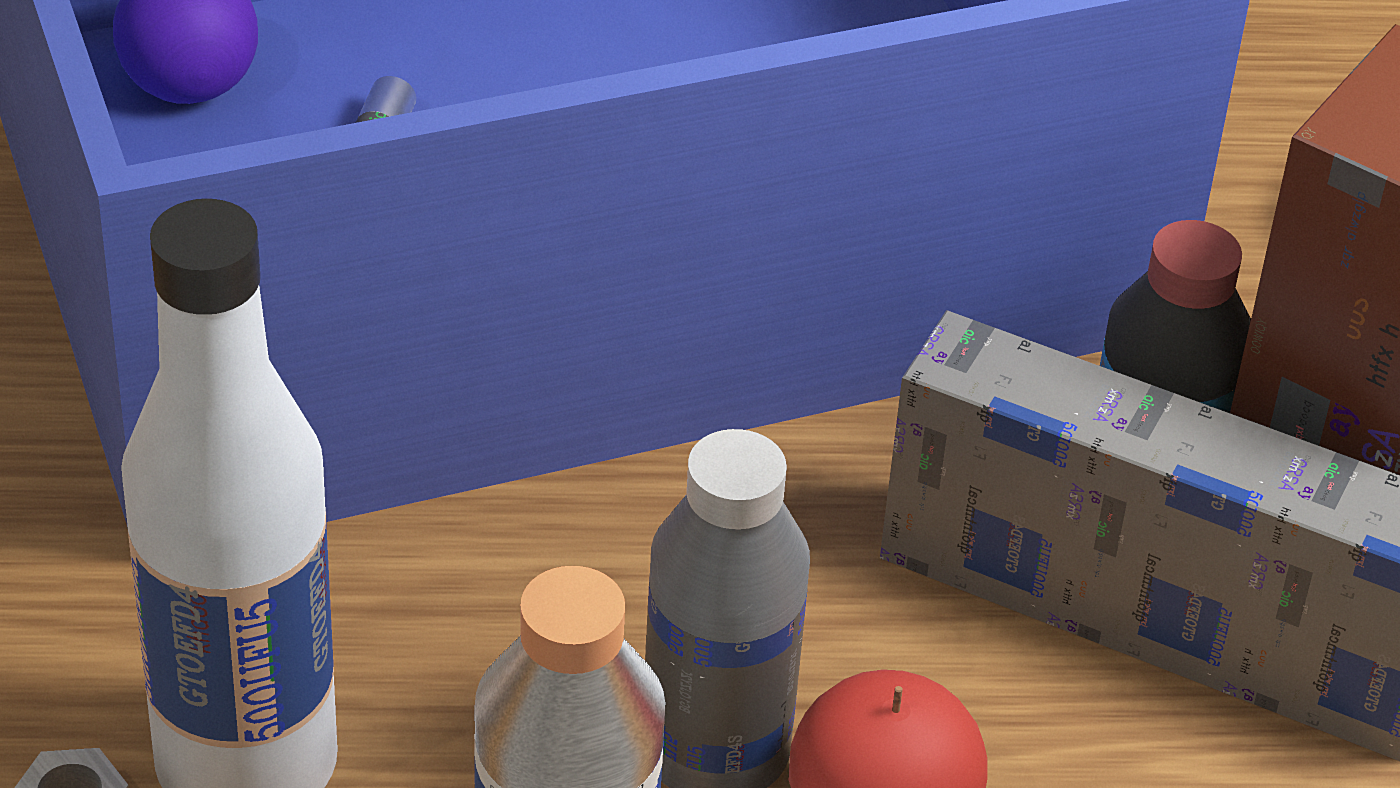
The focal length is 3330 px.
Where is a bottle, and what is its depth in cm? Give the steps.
Position in the image: (569, 694)
Endpoints: (483, 677), (656, 677)
Span in pixels = 656 − 483 = 173 px
Physical span ≈ 5.1 cm
Depth = focal length × physical span / span in pixels = 3330 × 5.1 / 173 = 98.2 cm
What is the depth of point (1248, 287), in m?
1.280
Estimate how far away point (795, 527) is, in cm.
103.7
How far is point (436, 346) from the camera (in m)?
1.130
